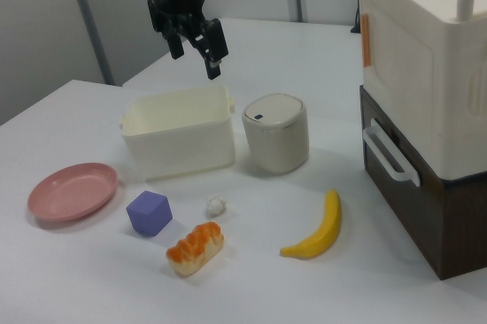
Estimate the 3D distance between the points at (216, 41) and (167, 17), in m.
0.099
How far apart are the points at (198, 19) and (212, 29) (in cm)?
3.3
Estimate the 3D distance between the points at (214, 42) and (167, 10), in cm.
7.9
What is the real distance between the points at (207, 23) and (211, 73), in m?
0.092
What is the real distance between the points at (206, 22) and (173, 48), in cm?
12.8
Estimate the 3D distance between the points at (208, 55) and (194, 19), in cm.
5.7
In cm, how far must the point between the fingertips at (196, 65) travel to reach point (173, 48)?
4.9
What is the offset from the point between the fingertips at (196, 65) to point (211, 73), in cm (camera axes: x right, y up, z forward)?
2.9, -1.8, -3.8
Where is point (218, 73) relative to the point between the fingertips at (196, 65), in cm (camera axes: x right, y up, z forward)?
4.0, -1.6, -3.7
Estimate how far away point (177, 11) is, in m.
0.761
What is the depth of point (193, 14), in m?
0.772
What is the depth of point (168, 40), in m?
0.867
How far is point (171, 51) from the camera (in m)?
0.878
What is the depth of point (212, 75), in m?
0.834
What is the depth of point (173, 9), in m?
0.758
